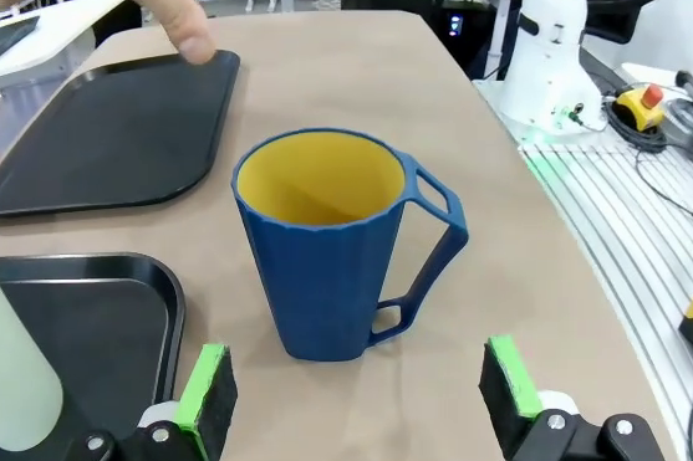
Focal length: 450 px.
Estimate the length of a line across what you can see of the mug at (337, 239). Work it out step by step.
Physical size: about 10.0 cm
Endpoints: (256, 266), (458, 201)
Apparent size = sqrt((458 - 256)^2 + (266 - 201)^2) = 212 px
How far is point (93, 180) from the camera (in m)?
0.377
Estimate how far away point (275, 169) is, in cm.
22.5
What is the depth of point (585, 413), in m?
0.228
